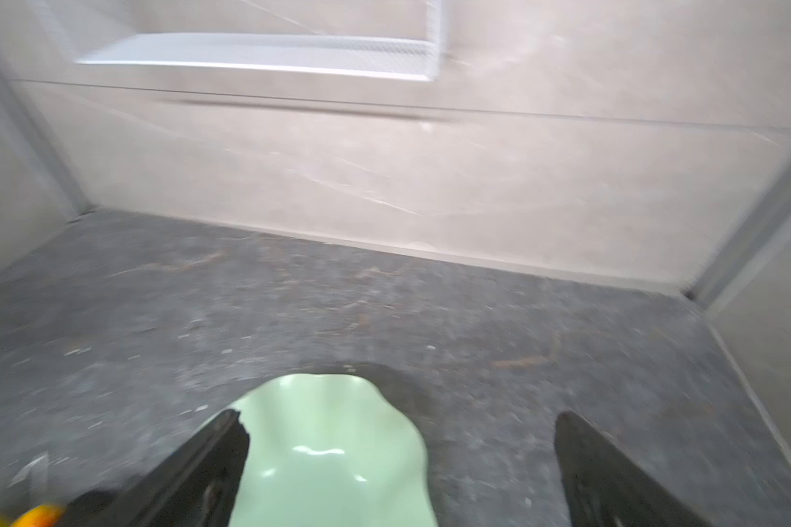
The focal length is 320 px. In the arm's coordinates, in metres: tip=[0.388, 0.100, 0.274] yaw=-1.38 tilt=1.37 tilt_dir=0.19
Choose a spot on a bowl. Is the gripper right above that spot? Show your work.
Bowl: at (329, 451)
Spot straight below the gripper: below the image
Error right in the image ≈ -0.079 m
Error up in the image ≈ 0.087 m
Image right, in the arm's axes = (cos(yaw), sin(yaw)) = (cos(-1.38), sin(-1.38)) = (0.190, -0.982)
Image up, in the arm's axes = (-sin(yaw), cos(yaw)) = (0.982, 0.190)
Move = error right * image right + error up * image up = -0.079 * (0.190, -0.982) + 0.087 * (0.982, 0.190) = (0.070, 0.094) m
Target = tip + move = (0.388, 0.100) + (0.070, 0.094) = (0.458, 0.194) m
Distance to move = sqrt(0.070^2 + 0.094^2) = 0.117 m
Lined up (within 0.02 m)? 0.117 >= 0.02, so no
